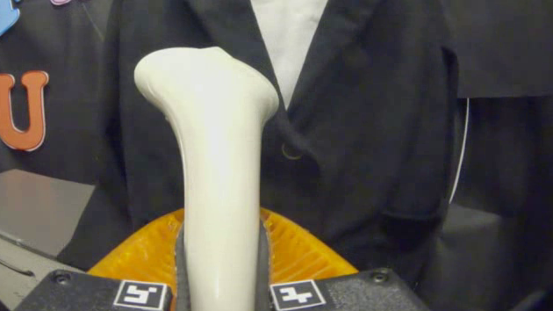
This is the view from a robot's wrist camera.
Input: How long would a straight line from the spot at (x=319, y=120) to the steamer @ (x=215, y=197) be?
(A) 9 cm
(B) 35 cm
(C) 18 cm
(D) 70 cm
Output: C
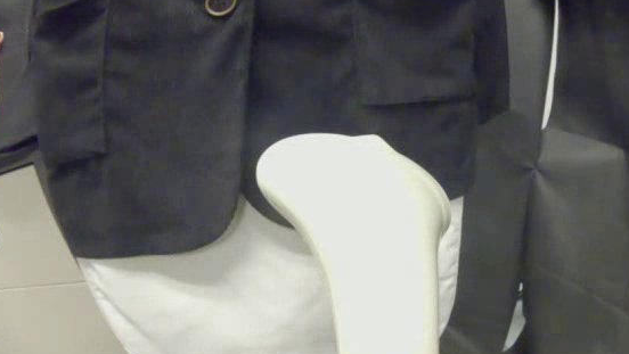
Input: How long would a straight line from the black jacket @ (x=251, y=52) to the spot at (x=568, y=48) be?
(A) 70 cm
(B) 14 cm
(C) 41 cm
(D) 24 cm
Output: A
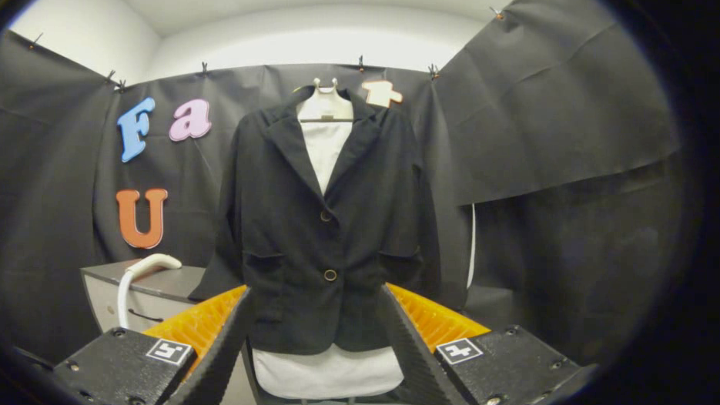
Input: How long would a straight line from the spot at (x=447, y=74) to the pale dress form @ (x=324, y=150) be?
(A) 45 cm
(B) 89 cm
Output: B
